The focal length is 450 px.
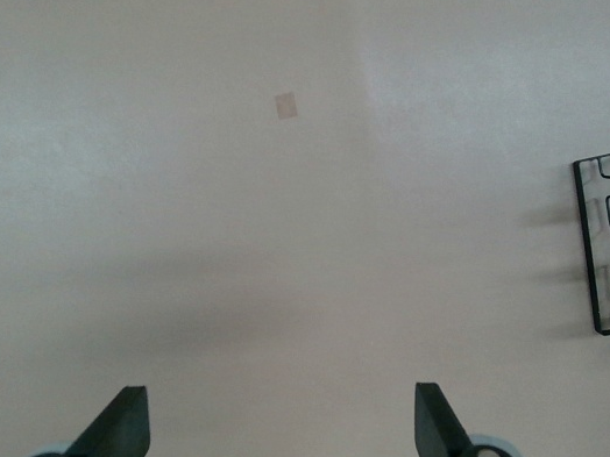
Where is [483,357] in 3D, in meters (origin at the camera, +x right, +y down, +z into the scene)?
(0.232, 0.168, 0.582)

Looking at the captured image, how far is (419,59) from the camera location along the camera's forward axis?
1.771 ft

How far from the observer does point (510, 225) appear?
560mm

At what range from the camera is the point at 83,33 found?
55.4 centimetres

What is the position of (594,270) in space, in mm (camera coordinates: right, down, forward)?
(366, 53, 561)

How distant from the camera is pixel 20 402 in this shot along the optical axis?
620 millimetres

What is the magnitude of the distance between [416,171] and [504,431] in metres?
0.37

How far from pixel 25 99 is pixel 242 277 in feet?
1.16

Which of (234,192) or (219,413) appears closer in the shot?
(234,192)

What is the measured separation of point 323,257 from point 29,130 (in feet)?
1.33

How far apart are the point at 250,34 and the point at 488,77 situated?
293 mm

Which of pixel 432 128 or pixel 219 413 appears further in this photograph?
pixel 219 413

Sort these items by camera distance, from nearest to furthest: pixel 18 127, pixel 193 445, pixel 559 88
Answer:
pixel 559 88 → pixel 18 127 → pixel 193 445

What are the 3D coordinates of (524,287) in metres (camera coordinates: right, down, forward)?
(0.280, 0.076, 0.569)

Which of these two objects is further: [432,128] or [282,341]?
[282,341]

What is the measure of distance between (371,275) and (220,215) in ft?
0.68

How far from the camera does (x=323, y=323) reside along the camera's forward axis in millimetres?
587

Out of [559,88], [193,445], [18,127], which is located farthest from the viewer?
[193,445]

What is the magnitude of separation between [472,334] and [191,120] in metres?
0.45

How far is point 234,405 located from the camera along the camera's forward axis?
60.6 cm

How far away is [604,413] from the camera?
584 mm

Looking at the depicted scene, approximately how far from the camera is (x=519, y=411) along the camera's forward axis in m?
0.59

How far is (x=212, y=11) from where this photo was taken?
54.4cm
